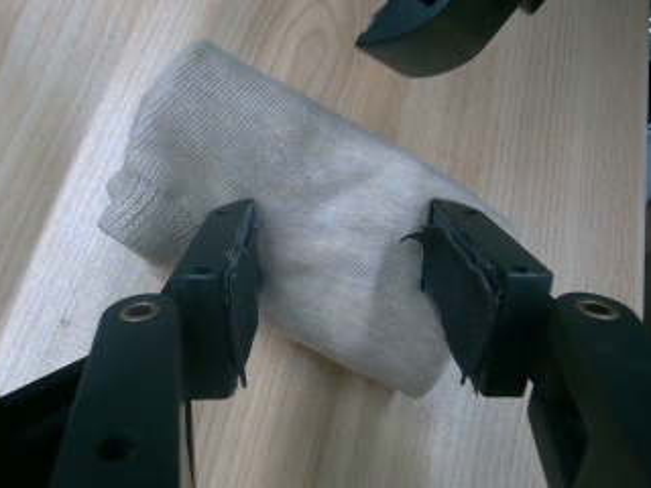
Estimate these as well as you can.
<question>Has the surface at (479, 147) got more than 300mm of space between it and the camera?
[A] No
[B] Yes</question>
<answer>[A] No</answer>
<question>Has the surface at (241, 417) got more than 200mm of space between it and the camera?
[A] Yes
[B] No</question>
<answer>[B] No</answer>
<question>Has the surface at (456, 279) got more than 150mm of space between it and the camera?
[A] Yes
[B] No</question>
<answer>[B] No</answer>
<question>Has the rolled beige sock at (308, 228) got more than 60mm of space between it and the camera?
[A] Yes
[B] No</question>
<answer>[A] Yes</answer>
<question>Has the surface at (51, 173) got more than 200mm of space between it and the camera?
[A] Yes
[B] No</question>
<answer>[B] No</answer>
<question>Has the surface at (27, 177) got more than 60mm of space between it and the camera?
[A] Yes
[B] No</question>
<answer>[A] Yes</answer>
